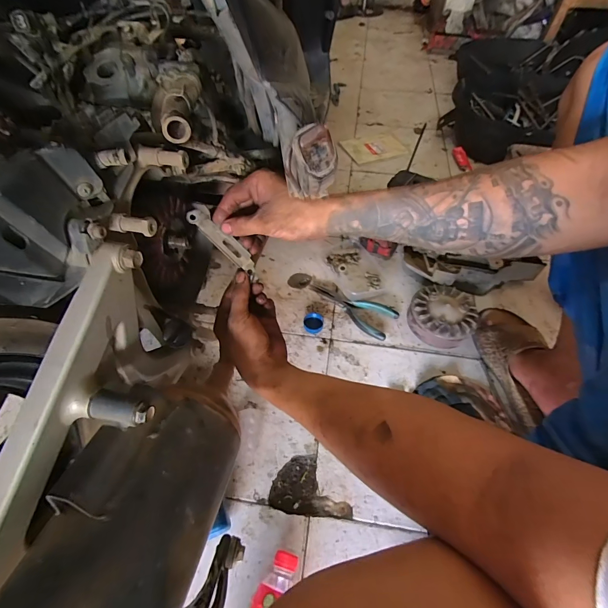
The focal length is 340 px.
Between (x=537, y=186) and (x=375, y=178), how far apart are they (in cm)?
79.5

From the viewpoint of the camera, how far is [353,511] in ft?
1.665

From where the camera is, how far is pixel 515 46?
149.2 centimetres

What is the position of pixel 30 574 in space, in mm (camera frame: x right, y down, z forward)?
(-164, 163, 205)

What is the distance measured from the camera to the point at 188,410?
29.3 cm

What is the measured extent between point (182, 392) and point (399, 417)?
0.614ft

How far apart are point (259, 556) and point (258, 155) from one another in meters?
0.555

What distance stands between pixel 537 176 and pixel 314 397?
278 mm

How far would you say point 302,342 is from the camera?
0.678m

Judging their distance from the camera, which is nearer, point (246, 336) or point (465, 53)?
point (246, 336)

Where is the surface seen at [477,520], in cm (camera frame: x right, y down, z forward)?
(9.2, 11.5, 18.1)

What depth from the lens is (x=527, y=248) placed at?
1.049 ft

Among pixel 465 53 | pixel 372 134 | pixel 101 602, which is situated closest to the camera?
pixel 101 602

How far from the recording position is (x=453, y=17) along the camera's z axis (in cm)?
182.3

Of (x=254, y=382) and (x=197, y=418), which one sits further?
(x=254, y=382)

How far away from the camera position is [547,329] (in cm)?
71.8

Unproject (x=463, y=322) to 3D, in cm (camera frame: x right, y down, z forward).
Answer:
(30.7, 3.5, 65.6)

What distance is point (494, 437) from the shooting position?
223 millimetres

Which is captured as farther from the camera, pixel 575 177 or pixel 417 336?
pixel 417 336

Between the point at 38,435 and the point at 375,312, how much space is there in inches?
23.55

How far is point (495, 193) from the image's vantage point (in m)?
0.310

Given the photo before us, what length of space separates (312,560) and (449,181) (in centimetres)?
51.1

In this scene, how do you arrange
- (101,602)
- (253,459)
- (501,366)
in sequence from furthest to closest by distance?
1. (501,366)
2. (253,459)
3. (101,602)
